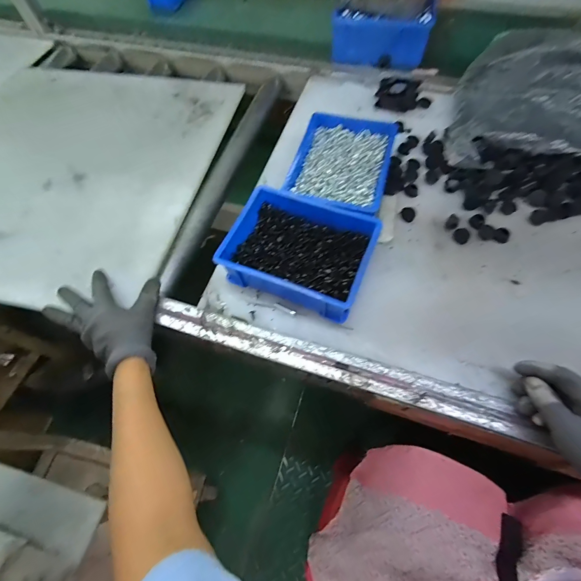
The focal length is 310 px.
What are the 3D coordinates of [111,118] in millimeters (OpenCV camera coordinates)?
(-376, -361, 651)

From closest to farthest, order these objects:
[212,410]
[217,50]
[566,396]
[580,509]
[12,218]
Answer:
1. [566,396]
2. [580,509]
3. [12,218]
4. [217,50]
5. [212,410]

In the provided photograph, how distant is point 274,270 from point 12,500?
1.401 ft

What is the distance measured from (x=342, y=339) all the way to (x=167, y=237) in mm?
325

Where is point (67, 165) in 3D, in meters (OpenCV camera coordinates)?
(-0.430, -0.241, 0.599)

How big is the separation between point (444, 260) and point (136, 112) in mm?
671

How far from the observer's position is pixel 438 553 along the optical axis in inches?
15.40

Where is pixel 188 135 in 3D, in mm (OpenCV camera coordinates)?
(-203, -309, 619)

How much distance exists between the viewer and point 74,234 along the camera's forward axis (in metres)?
0.530

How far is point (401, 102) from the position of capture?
0.587m

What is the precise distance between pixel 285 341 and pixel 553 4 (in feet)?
3.541

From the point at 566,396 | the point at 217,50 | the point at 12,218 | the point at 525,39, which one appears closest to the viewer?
the point at 566,396

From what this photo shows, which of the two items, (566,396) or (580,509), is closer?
(566,396)

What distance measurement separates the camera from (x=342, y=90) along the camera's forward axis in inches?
25.71

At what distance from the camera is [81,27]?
837 mm

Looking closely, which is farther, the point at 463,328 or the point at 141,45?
the point at 141,45

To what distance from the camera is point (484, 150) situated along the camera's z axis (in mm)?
510

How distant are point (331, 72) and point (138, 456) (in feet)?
2.562

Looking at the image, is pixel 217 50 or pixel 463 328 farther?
pixel 217 50

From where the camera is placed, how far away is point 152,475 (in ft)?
1.026

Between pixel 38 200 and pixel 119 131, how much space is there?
0.205 m

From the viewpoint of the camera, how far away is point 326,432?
3.474 ft

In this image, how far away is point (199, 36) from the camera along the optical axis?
0.764 metres
